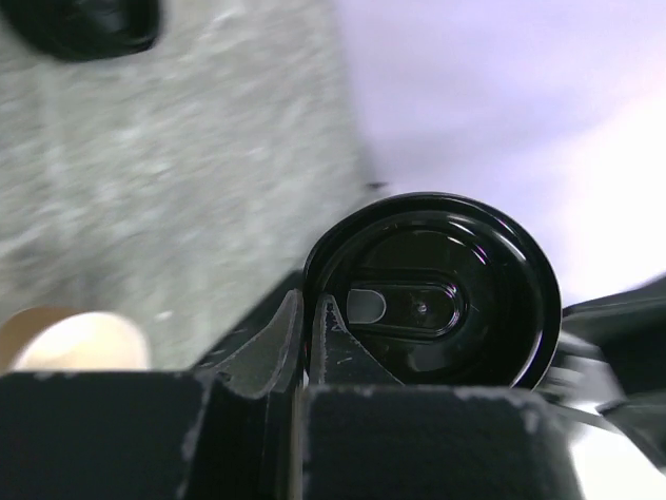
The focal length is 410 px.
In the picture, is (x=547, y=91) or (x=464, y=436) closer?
(x=464, y=436)

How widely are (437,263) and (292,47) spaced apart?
476 mm

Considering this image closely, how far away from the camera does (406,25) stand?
1.953 feet

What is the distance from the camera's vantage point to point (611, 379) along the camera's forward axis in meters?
0.231

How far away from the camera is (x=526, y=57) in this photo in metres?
0.538

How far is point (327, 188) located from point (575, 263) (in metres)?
0.417

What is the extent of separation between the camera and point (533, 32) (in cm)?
51.8

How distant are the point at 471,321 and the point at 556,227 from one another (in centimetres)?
57.5

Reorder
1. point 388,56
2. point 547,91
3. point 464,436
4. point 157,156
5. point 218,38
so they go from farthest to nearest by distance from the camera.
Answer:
1. point 388,56
2. point 547,91
3. point 218,38
4. point 157,156
5. point 464,436

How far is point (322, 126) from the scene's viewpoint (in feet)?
1.999

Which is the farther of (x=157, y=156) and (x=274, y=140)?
(x=274, y=140)

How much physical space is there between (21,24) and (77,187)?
0.120 metres

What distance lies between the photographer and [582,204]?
60.3 cm

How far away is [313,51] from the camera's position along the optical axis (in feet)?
1.875

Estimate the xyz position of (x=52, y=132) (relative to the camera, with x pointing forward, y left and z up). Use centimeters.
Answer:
(32.3, 22.3, 9.3)

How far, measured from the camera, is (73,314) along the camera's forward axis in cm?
27.4

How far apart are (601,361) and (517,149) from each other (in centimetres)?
44.5

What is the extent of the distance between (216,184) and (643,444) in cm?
42.0

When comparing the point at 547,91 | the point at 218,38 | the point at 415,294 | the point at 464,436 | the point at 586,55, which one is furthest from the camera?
the point at 547,91

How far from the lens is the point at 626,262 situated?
2.020 ft

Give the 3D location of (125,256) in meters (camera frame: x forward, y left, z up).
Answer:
(0.384, 0.195, -0.006)

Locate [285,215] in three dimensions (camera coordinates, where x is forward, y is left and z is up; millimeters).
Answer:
(563, 65, 47)
